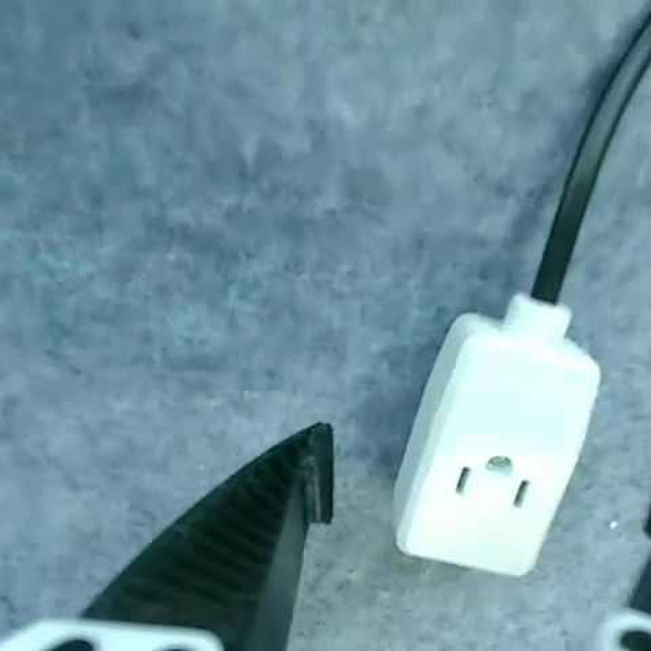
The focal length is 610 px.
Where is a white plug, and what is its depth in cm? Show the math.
Location: (497, 440)
Edge pixels: (458, 564), (539, 301)
Size in pixels = √((539 − 458)² + (564 − 301)²) = 275 px
Actual size ≈ 5.8 cm
Distance from the camera = focal length × actual size / size in pixels = 610 × 5.8 / 275 = 12.9 cm
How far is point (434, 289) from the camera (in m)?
0.127
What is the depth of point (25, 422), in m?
0.137
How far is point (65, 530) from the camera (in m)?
0.147
